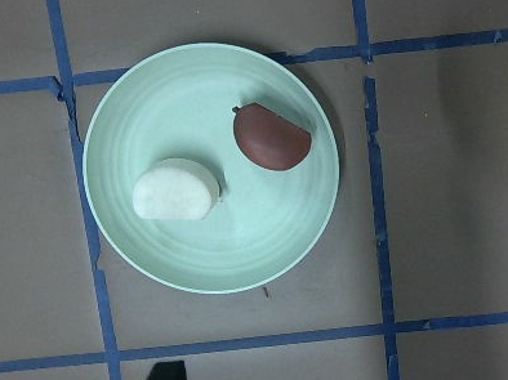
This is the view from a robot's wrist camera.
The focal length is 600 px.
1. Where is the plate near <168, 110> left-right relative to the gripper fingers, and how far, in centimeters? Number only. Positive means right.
-13.7
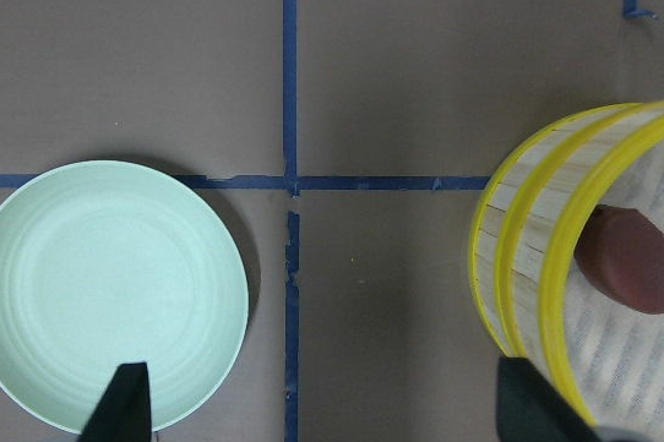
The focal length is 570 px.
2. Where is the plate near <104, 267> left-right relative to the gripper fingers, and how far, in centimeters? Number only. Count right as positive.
-14.2
